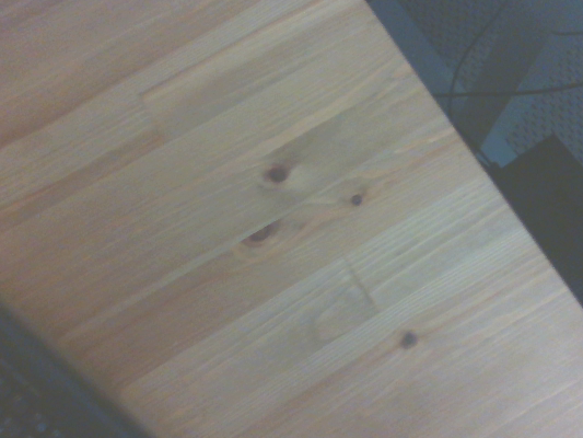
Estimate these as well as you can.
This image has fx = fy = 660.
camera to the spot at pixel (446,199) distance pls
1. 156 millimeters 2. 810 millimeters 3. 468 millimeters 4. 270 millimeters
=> 3. 468 millimeters
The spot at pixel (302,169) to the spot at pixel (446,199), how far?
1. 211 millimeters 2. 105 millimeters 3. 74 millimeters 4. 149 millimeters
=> 2. 105 millimeters
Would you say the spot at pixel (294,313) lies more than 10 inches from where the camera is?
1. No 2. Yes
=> 2. Yes
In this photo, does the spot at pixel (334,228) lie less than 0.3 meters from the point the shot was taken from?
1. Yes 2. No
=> 2. No
